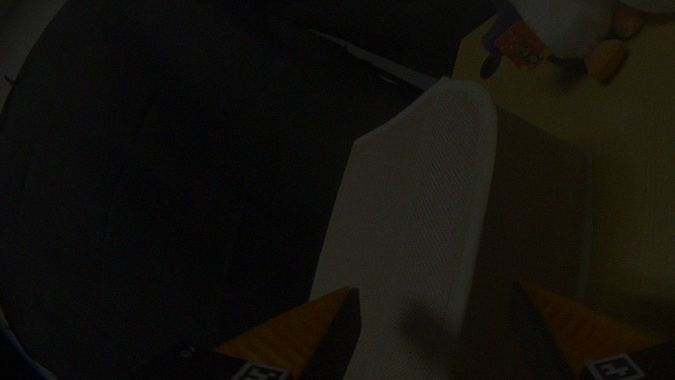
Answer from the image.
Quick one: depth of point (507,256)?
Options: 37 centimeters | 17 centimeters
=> 17 centimeters
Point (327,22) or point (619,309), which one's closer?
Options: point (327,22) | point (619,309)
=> point (619,309)
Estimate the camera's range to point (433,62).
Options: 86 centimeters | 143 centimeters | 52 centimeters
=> 86 centimeters
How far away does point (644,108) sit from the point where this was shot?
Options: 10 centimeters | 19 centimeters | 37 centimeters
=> 19 centimeters
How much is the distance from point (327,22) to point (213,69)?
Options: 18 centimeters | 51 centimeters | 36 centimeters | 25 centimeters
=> 36 centimeters
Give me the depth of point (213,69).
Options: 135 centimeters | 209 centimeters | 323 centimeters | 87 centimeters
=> 87 centimeters
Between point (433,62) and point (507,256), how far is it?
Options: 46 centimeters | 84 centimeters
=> 84 centimeters
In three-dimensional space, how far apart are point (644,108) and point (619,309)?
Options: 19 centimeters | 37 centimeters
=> 19 centimeters
